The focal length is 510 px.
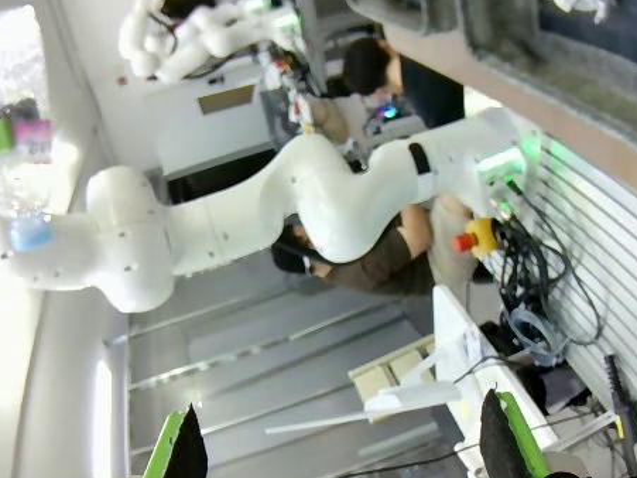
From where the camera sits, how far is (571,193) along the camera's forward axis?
740mm

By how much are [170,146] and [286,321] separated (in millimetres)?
2643

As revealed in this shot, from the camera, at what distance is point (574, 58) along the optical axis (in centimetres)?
43.4

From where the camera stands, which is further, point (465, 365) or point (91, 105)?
point (91, 105)

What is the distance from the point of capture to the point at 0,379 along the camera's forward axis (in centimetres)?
204.6

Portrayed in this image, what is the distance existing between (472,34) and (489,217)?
0.49 metres

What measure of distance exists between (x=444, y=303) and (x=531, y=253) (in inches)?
11.33

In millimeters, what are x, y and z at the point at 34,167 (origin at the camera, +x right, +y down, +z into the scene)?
(-189, -51, 308)

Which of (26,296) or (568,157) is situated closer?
(568,157)

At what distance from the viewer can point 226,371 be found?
3678 mm

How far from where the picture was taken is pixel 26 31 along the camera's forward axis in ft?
0.92

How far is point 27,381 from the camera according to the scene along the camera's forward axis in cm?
227.0

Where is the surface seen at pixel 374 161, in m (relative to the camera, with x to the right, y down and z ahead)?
(0.091, -0.125, 0.826)

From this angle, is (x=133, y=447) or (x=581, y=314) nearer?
(x=581, y=314)

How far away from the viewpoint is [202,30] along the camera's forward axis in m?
2.14

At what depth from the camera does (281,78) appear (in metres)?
2.48

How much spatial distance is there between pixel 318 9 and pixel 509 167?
62.76 inches

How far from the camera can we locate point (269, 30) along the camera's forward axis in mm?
2172

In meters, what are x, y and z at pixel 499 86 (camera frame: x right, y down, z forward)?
(0.224, -0.192, 0.601)

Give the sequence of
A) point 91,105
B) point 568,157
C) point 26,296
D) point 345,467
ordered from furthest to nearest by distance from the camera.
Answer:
point 91,105 → point 345,467 → point 26,296 → point 568,157

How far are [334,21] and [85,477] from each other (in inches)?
101.66

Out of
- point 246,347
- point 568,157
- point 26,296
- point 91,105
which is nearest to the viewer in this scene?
point 568,157

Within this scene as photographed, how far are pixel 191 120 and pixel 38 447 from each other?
158.78 inches
